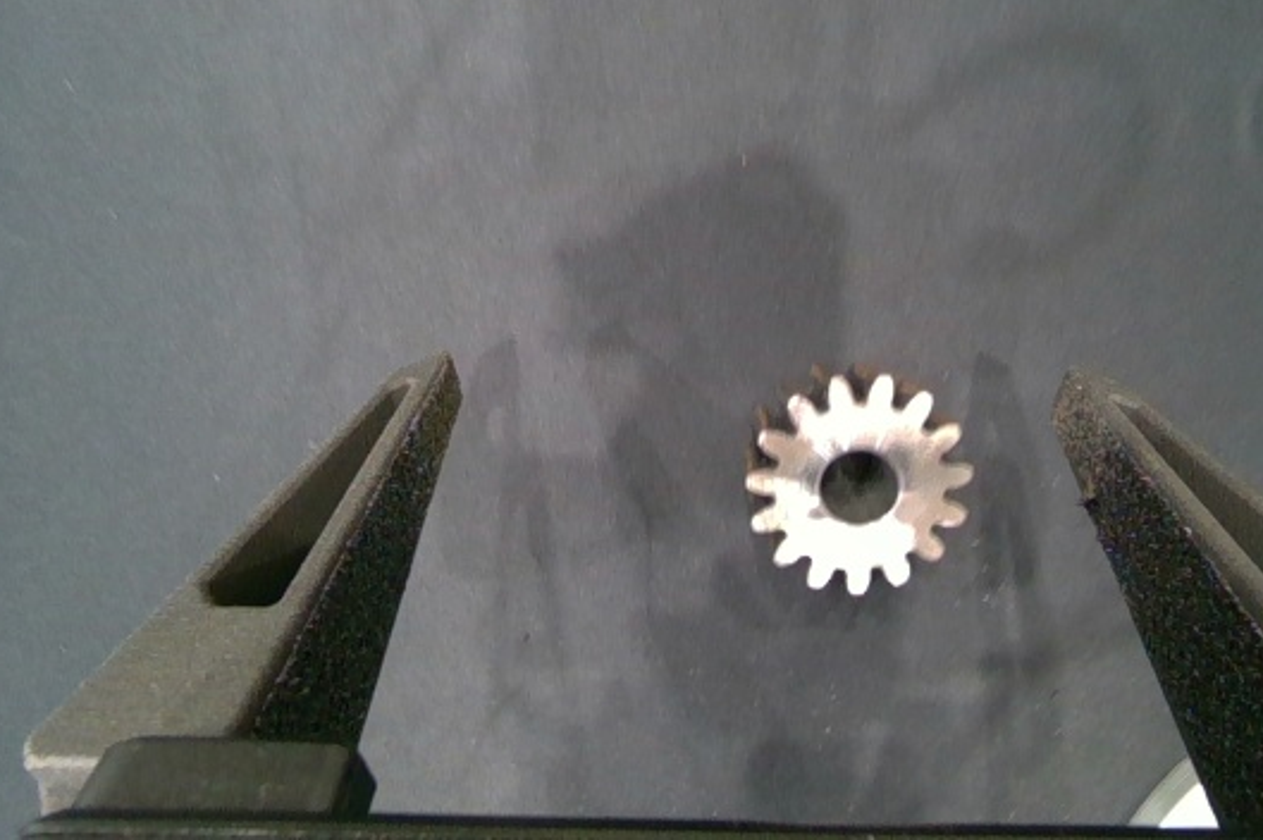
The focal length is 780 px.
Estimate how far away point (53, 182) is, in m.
0.161
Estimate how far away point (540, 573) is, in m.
0.176
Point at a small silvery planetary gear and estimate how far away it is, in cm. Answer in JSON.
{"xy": [860, 480], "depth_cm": 15.0}
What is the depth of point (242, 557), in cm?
8.2
